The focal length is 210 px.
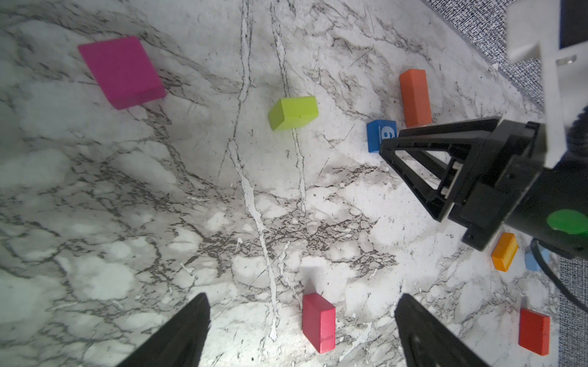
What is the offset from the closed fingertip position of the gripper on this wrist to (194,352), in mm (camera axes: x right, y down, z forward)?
(-43, 12, -10)

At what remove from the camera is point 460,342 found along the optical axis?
66mm

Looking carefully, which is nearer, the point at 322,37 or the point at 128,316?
the point at 128,316

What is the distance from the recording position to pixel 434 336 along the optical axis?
68 millimetres

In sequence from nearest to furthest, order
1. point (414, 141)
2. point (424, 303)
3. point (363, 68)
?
1. point (414, 141)
2. point (363, 68)
3. point (424, 303)

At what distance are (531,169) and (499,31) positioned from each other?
385mm

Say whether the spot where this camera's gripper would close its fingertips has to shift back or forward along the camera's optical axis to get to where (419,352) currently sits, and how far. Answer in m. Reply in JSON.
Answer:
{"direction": "back", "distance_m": 0.017}

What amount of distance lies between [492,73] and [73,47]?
526 millimetres

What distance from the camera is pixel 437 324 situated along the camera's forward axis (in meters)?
0.07

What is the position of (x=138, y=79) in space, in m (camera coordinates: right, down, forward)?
(-0.099, -0.061, 0.123)

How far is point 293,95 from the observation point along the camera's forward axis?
18.5 centimetres

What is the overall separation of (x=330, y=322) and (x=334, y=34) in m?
0.25

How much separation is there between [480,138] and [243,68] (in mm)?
176

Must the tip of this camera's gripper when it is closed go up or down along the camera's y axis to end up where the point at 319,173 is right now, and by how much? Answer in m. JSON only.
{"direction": "up", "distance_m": 0.064}

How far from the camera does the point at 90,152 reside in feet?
0.41

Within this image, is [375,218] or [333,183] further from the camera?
[375,218]

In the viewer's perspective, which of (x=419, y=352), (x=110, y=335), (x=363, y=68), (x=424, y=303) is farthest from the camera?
(x=424, y=303)

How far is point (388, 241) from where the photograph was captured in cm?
23.2

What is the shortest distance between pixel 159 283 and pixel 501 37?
568mm

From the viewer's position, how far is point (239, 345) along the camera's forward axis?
6.24 inches

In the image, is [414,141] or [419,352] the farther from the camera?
[414,141]

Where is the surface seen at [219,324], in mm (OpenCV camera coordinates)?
(-62, 94, 153)

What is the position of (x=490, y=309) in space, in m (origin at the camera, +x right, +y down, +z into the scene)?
(0.303, 0.183, 0.331)

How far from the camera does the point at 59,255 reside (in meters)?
0.12

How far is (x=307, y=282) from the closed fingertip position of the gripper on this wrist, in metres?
0.10

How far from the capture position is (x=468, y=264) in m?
0.30

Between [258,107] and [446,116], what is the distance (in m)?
0.27
